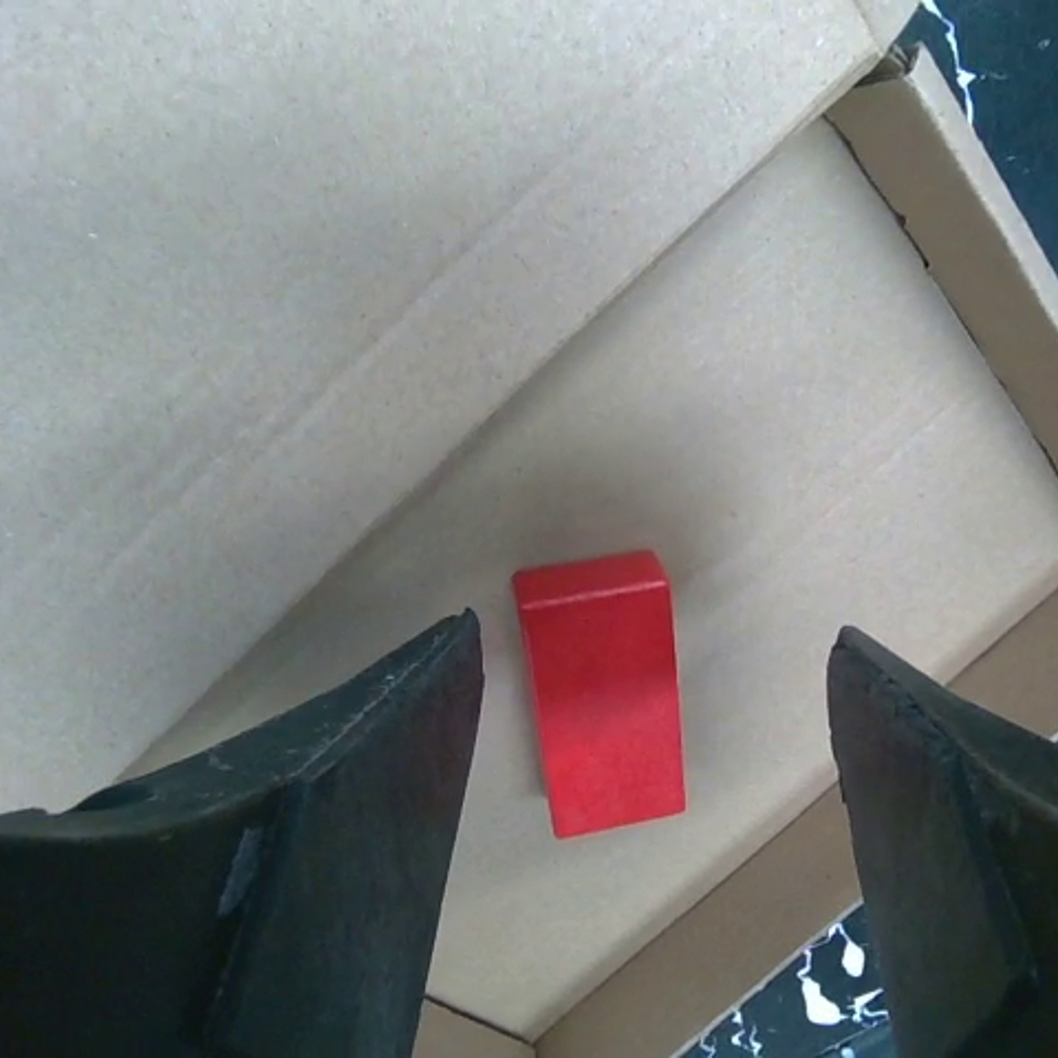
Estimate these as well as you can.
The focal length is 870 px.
* **the box at [865, 435] z-depth (mm):** 176
* **breadth of the small red block (mm):** 27
